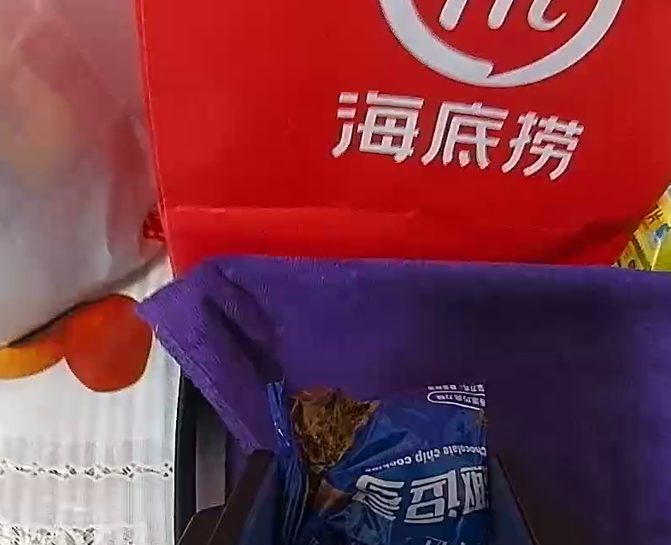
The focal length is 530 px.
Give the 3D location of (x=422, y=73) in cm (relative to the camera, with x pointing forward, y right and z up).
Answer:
(16.6, 2.8, 6.8)

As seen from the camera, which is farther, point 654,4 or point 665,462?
point 665,462

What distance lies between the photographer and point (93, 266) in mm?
213

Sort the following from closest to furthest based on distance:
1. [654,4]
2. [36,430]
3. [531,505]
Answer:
1. [531,505]
2. [654,4]
3. [36,430]

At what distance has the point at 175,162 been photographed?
18.4 centimetres

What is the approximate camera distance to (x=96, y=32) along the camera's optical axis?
0.189 metres

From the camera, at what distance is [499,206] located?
210mm

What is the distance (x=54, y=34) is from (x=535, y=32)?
0.569ft

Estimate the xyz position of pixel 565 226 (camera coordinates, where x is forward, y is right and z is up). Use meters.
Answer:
(0.219, 0.102, 0.022)

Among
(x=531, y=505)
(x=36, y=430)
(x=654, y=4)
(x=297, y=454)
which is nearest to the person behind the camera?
(x=531, y=505)

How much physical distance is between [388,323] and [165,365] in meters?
0.095

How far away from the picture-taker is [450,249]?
0.734 feet

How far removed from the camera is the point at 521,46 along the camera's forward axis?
159mm

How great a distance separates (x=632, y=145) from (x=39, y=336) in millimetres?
268

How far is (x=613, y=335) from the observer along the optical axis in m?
0.231

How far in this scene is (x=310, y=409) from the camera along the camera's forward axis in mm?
118

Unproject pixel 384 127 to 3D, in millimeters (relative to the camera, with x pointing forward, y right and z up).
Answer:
(182, 17, 52)

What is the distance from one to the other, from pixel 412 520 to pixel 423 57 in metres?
0.138

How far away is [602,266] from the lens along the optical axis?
227mm

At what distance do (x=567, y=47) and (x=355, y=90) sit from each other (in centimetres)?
7.5

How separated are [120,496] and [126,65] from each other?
17.4cm

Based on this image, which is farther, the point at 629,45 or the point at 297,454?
the point at 629,45
